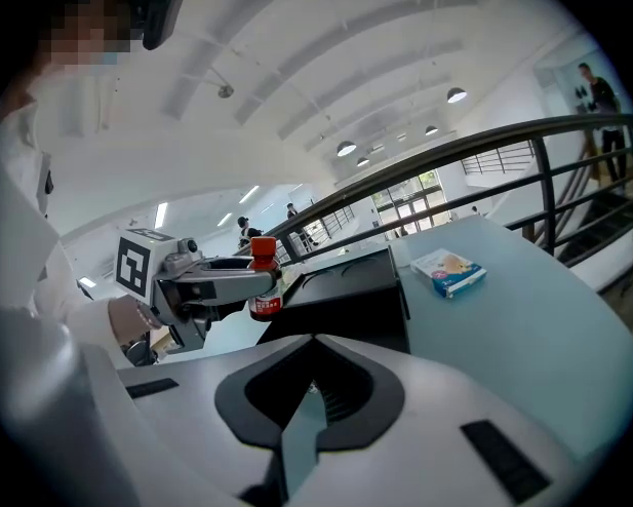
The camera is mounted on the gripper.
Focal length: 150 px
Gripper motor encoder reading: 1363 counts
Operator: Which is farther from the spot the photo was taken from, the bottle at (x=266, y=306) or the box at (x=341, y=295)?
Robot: The box.
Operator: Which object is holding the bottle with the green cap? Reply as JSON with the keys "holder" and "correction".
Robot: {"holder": "another gripper", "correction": "The bottle's cap is orange-red, not green."}
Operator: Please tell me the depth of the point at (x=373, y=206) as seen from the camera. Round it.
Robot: 566 cm.
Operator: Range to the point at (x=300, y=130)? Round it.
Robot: 364 cm.
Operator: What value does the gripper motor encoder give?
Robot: The gripper motor encoder reads 1363 counts.
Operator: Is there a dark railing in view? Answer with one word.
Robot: Yes
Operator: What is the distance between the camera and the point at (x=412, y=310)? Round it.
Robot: 22 cm.
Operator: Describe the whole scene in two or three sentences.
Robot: A gripper's open jaws are in the foreground, above a pale table with a black box-like object and a small printed box on it. To the left, another gripper with a black-and-white marker cube holds a small bottle, and part of a person is visible at the edge. Behind the table are a dark railing, a white ceiling with lamps, and a few people in the background.
